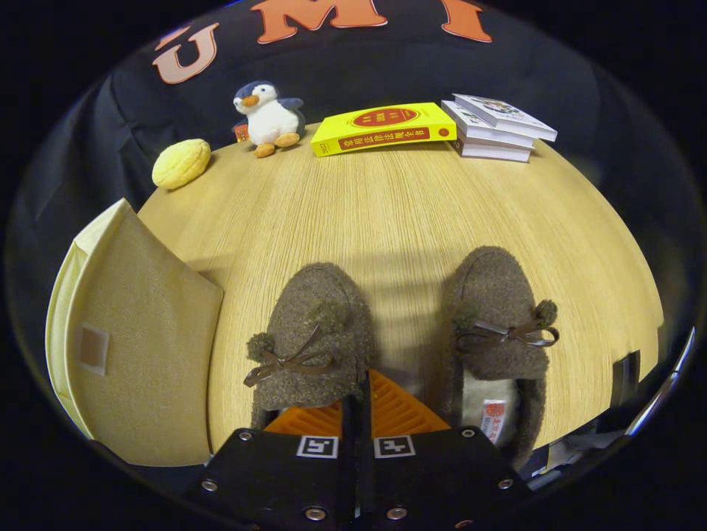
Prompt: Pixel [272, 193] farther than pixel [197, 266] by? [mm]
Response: It's 59 mm farther away.

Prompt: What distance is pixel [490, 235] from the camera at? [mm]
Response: Estimated at 271 mm.

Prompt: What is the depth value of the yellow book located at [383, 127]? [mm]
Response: 356 mm from the camera.

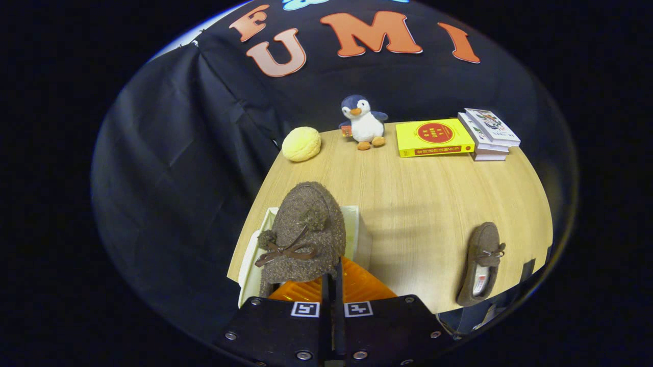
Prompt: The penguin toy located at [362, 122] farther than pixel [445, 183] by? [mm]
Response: It's 138 mm farther away.

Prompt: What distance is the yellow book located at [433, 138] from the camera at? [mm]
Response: Estimated at 461 mm.

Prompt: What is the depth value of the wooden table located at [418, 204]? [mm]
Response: 408 mm from the camera.

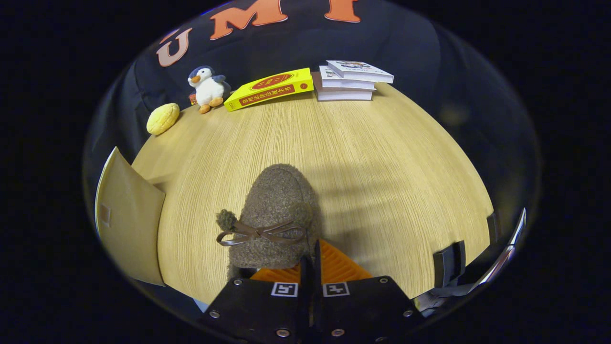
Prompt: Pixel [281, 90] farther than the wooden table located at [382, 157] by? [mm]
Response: It's 95 mm farther away.

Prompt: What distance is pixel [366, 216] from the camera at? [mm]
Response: Estimated at 191 mm.

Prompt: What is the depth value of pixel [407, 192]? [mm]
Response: 207 mm from the camera.

